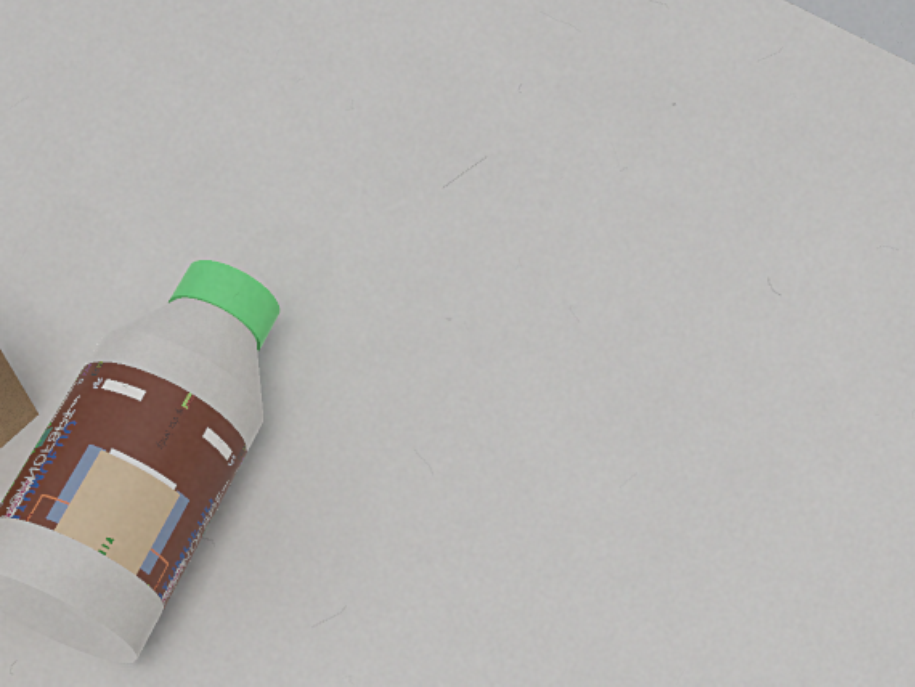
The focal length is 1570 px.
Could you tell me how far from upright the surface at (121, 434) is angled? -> 83 deg
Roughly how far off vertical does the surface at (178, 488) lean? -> 36 deg
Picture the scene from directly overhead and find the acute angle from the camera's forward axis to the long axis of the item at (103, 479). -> 26 deg
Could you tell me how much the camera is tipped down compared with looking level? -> 61 deg
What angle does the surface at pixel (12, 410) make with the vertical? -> 0 deg
